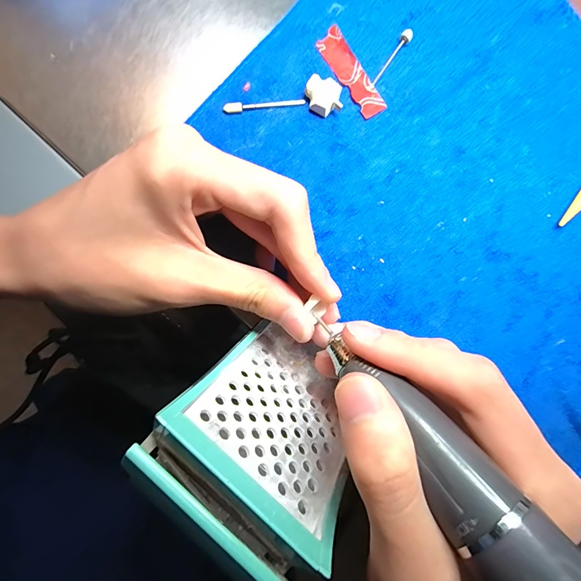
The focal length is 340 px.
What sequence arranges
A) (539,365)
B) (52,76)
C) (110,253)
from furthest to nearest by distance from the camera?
1. (52,76)
2. (539,365)
3. (110,253)

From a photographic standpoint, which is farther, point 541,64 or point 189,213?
point 541,64

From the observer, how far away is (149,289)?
5.34 inches

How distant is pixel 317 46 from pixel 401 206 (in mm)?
112

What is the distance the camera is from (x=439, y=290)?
7.53 inches

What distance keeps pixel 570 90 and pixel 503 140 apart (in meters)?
0.060

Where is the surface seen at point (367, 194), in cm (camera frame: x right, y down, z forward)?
(4.5, -5.6, 19.8)

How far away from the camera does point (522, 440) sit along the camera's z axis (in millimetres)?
107

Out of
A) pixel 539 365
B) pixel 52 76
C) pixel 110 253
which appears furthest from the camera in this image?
pixel 52 76

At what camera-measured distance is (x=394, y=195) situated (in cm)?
19.8

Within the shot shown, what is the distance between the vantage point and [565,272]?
0.636 ft

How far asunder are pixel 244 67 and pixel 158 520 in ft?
1.143

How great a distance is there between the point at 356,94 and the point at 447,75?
0.060m

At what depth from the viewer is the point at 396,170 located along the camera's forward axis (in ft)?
0.657

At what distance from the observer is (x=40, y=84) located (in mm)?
208

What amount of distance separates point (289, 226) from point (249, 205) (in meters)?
0.017

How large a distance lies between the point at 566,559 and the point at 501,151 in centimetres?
20.0

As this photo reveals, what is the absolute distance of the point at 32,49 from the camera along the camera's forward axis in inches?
8.28

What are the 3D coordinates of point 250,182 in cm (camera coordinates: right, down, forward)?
(-1.5, -4.0, 12.6)

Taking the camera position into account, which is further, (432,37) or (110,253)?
(432,37)

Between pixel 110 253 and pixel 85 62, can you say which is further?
pixel 85 62

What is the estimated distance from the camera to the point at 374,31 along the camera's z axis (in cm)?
21.4

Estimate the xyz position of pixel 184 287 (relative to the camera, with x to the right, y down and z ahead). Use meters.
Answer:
(-0.043, -0.001, 0.138)
